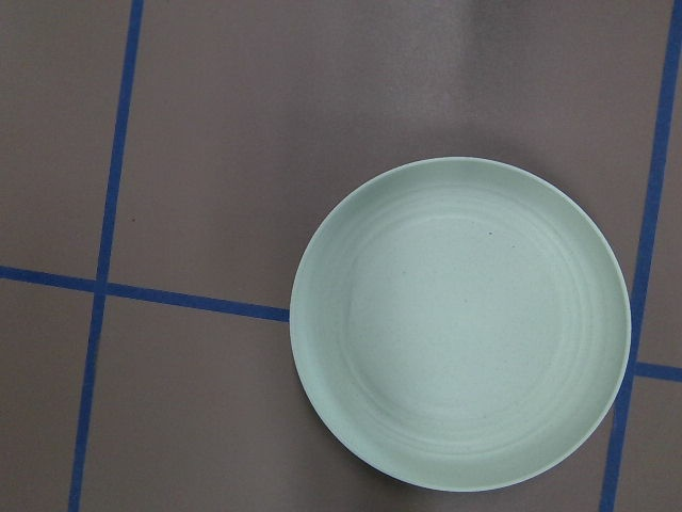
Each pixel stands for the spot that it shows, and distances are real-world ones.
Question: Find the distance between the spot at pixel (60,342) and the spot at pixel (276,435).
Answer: approximately 19.4 cm

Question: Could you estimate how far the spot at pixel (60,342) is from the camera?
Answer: approximately 40.4 cm

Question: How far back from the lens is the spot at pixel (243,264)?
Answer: approximately 38.6 cm

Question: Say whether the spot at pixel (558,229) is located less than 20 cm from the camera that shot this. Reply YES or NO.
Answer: NO

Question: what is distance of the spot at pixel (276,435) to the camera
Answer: approximately 38.5 cm

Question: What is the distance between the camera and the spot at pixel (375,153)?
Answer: approximately 37.4 cm

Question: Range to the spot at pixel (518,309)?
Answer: approximately 35.8 cm

